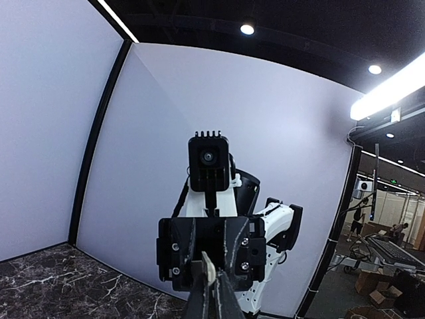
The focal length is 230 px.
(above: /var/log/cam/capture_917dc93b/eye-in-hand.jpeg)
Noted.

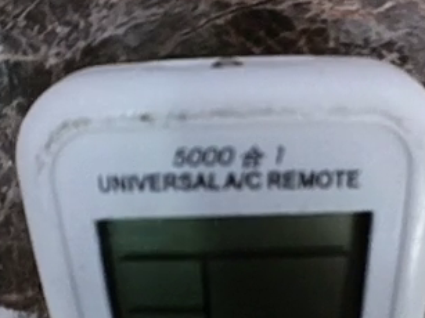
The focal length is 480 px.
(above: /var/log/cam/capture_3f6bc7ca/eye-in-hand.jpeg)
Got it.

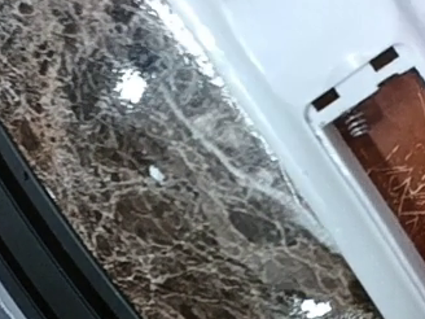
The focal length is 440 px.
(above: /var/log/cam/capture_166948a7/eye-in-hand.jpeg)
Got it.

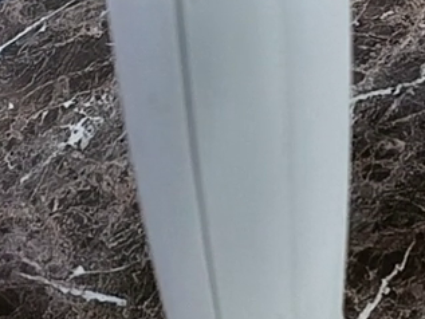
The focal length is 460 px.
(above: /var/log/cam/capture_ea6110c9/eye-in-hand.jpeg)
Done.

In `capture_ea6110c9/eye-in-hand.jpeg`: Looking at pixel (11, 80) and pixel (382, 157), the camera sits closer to pixel (382, 157).
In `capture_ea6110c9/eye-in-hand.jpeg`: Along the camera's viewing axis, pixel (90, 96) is 373 mm out.
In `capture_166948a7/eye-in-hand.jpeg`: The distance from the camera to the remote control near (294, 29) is 80 mm.
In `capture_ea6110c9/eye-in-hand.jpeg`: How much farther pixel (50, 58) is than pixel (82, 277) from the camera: 111 mm.
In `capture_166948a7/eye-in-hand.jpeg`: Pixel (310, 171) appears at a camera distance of 87 mm.
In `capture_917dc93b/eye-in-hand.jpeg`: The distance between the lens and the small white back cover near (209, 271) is 85 mm.
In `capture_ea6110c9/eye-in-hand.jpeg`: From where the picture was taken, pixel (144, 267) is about 293 mm away.
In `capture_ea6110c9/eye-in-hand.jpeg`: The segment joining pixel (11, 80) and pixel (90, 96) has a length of 94 mm.
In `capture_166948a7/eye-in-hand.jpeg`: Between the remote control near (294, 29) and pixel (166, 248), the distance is 77 mm.
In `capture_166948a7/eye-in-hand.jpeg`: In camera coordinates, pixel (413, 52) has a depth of 71 mm.
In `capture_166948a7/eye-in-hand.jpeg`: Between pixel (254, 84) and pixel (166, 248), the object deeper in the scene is pixel (166, 248).
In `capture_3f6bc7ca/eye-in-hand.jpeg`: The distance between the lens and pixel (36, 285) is 79 mm.
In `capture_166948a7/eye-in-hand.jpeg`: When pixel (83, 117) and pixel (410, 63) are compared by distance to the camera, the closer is pixel (410, 63).
